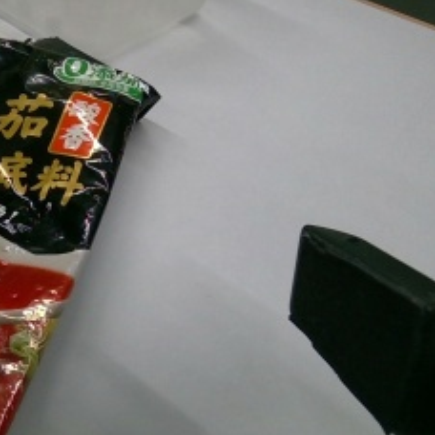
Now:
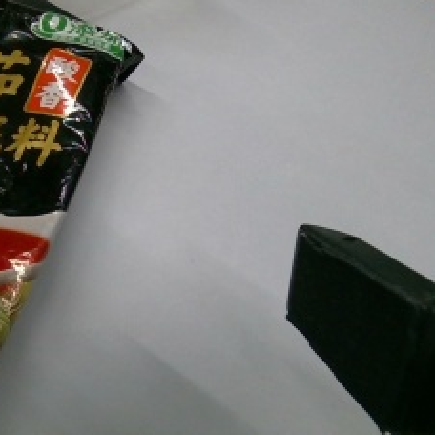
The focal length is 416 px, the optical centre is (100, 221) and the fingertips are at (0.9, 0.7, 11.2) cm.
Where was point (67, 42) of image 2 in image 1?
[89, 86]
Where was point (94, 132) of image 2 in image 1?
[115, 172]
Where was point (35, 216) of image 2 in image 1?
[60, 254]
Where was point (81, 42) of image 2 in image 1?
[102, 86]
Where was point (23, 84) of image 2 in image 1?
[48, 126]
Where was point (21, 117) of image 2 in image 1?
[46, 158]
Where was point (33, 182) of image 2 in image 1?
[58, 220]
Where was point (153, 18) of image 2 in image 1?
[167, 55]
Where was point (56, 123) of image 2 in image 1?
[79, 163]
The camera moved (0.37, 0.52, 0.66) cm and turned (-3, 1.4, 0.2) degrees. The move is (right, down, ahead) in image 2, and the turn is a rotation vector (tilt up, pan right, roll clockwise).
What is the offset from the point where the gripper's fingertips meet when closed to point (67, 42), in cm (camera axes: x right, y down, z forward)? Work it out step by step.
In image 1: (89, 86)
Lens distortion: small
Corrected for the turn = (89, 86) rotated by (3, -1.4, -0.2) degrees = (78, 61)
Parallax in y = 61 - 42 = 19 px
Pixels from centre = 61 - 221 = -160 px
Depth = (focal length * move down - pixels from centre * move ahead) / parallax = (416 * 0.52 - (-160) * 0.66) / 19 = (216.32 - (-105.6)) / 19 = 321.92 / 19 = 16.9 cm
Right of the camera = (x - centre x) * depth / focal length = (67 - 100) * 16.9 / 416 = -1.3 cm
Down from the camera = (y - centre y) * depth / focal length = (42 - 221) * 16.9 / 416 = -7.3 cm
Offset = (right, down, depth) - fingertips = (-1.3, -7.3, 16.9) - (0.9, 0.7, 11.2) = (-2.2, -8.0, 5.7) cm
Between the fingers? no
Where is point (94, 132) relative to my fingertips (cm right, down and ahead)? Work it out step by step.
In image 1: (115, 172)
Lens distortion: small
Corrected for the turn = (115, 172) rotated by (3, -1.4, -0.2) degrees = (105, 150)
Parallax in y = 150 - 132 = 18 px
Pixels from centre = 150 - 221 = -71 px
Depth = (focal length * move down - pixels from centre * move ahead) / parallax = (416 * 0.52 - (-71) * 0.66) / 18 = (216.32 - (-46.86)) / 18 = 263.18 / 18 = 14.6 cm
Right of the camera = (x - centre x) * depth / focal length = (94 - 100) * 14.6 / 416 = -0.2 cm
Down from the camera = (y - centre y) * depth / focal length = (132 - 221) * 14.6 / 416 = -3.1 cm
Offset = (right, down, depth) - fingertips = (-0.2, -3.1, 14.6) - (0.9, 0.7, 11.2) = (-1.1, -3.8, 3.4) cm
Between the fingers? no
